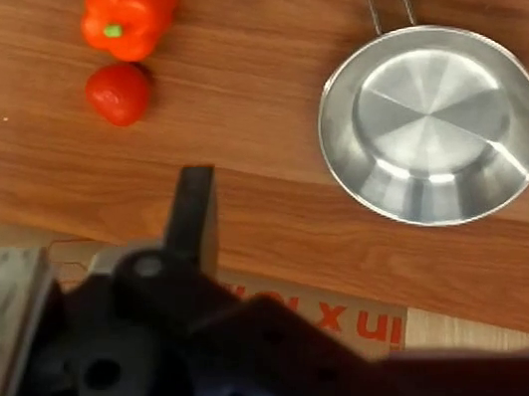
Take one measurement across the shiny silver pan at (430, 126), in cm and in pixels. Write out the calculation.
Physical span ≈ 12.0 cm
Opposite edges: (326, 164), (465, 30)
Span in pixels = √((465 - 326)² + (164 - 30)²) = 193 px
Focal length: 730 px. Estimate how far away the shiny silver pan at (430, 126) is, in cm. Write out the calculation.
Distance from the camera = focal length × physical span / span in pixels = 730 × 12.0 / 193 = 45.4 cm
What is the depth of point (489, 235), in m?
0.492
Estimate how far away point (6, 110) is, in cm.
53.4
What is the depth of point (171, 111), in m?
0.505
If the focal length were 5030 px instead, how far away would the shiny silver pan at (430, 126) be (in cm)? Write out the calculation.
Distance from the camera = focal length × physical span / span in pixels = 5030 × 12.0 / 193 = 312.7 cm
